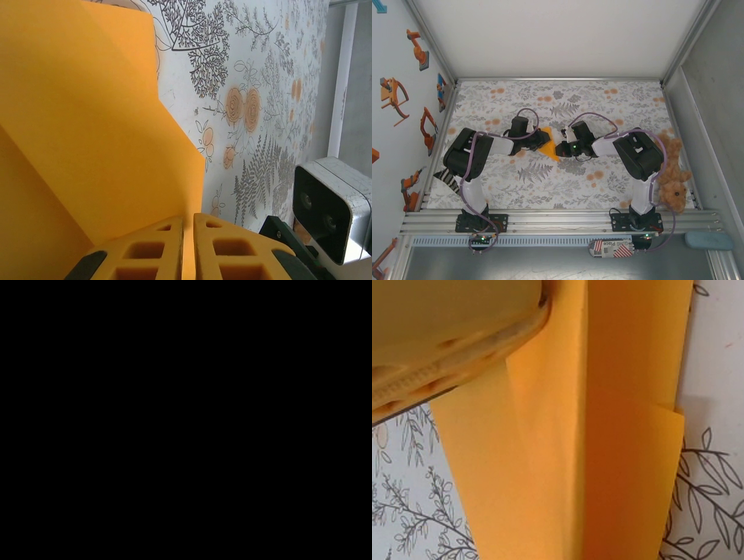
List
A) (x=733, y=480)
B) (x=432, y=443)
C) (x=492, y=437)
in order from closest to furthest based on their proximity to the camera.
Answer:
1. (x=733, y=480)
2. (x=492, y=437)
3. (x=432, y=443)

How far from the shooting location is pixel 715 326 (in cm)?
8.0

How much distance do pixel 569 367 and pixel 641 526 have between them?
0.031m

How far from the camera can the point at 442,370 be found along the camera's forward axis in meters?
0.078

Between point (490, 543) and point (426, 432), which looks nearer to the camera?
point (490, 543)

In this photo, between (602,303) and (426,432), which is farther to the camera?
(426,432)

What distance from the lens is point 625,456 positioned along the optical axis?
0.086 m

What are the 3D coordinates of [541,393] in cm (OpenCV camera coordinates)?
(-0.3, -0.5, 9.5)

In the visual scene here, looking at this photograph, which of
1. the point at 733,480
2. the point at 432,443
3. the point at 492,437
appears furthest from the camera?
the point at 432,443

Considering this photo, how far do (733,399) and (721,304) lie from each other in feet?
0.052

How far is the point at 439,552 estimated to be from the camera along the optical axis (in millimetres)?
140

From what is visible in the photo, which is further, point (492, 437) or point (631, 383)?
point (492, 437)

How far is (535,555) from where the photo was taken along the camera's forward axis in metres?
0.105

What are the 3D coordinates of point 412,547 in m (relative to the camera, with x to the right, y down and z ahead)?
(-0.046, 0.041, 0.152)

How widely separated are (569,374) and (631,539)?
0.032m

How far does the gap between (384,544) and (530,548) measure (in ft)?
0.271

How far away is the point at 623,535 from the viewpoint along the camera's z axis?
86 mm

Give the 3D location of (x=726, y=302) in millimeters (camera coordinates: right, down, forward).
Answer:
(27, -19, 79)

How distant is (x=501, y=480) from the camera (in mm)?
115

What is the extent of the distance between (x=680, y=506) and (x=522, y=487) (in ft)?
0.130

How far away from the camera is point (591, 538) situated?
8.9cm

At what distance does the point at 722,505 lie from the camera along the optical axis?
0.252ft

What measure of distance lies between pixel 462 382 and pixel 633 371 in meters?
0.040
